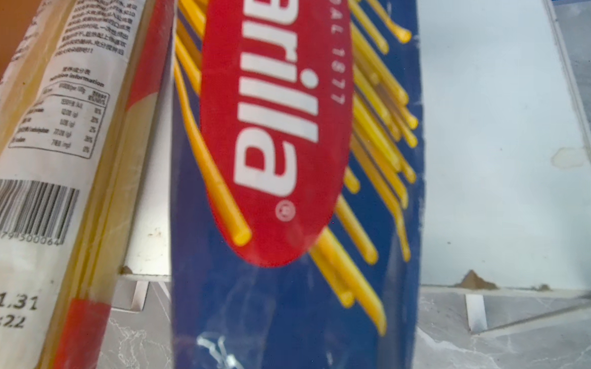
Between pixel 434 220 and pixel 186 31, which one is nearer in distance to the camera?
pixel 186 31

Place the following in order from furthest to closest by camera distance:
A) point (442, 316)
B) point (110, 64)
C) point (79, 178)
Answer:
point (442, 316) → point (110, 64) → point (79, 178)

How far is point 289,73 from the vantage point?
7.6 cm

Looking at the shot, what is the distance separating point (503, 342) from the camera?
0.772ft

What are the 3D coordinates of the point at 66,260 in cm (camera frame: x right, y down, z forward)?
(-8.0, 2.5, 11.9)

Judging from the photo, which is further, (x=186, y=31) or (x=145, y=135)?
(x=145, y=135)

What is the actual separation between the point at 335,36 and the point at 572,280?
9.8 cm

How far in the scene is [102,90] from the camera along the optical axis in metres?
0.144

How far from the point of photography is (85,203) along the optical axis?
128mm

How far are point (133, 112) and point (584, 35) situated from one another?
1.274 ft

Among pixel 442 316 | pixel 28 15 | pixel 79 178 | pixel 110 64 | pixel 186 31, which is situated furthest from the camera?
pixel 28 15

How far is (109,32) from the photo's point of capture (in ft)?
0.510

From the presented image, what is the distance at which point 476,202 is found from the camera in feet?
0.386

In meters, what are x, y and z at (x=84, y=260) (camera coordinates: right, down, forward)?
(-0.076, 0.026, 0.123)

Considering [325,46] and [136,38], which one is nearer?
[325,46]

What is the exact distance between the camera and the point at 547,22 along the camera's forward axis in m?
0.140

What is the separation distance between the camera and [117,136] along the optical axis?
5.64 inches

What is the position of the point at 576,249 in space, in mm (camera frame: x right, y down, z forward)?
(87, 19, 105)

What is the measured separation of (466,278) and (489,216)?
0.022 meters

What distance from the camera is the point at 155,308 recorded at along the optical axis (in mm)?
306

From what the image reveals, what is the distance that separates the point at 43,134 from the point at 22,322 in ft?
0.208

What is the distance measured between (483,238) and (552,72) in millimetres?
69

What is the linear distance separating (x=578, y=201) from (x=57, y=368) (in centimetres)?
17.6
